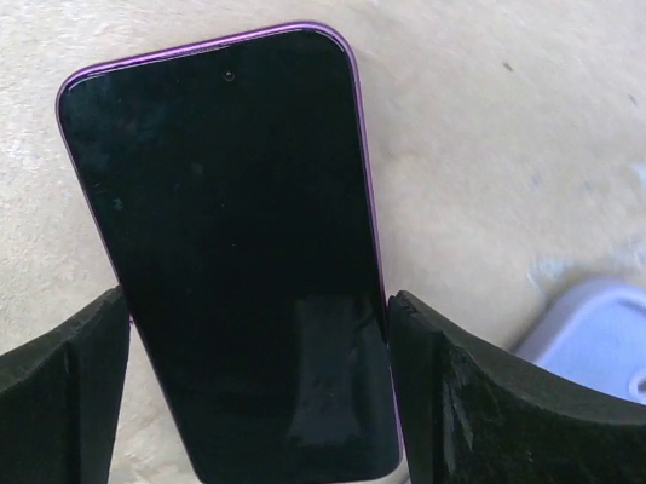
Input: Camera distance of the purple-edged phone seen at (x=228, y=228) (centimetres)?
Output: ~13.5 cm
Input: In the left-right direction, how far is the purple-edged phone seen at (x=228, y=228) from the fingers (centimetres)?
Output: left by 0.8 cm
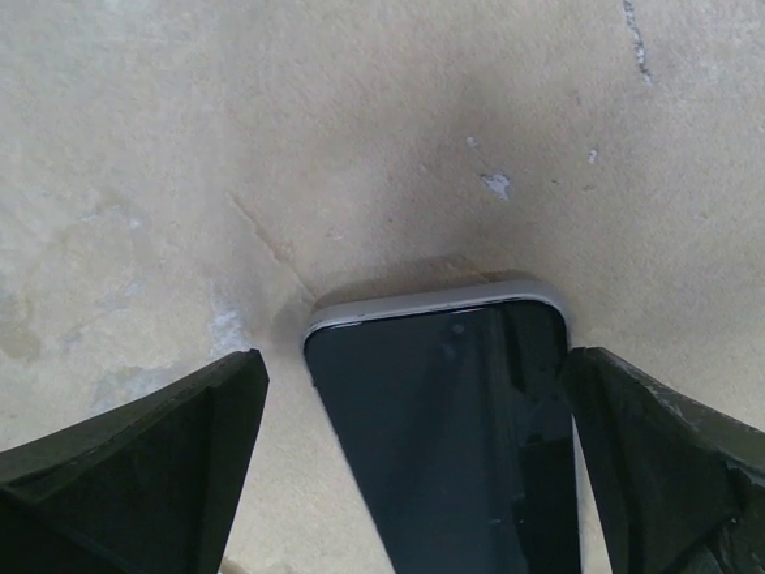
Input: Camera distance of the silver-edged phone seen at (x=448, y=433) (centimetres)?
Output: ~16.5 cm
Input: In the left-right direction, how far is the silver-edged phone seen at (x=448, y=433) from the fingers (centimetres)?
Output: right by 0.8 cm
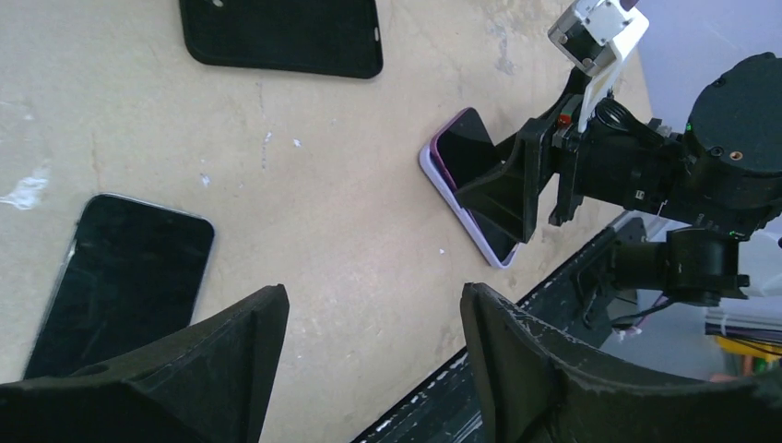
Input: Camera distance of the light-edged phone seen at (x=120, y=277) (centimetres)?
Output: ~22.1 cm
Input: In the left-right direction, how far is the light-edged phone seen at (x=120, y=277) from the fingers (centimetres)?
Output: left by 14.8 cm
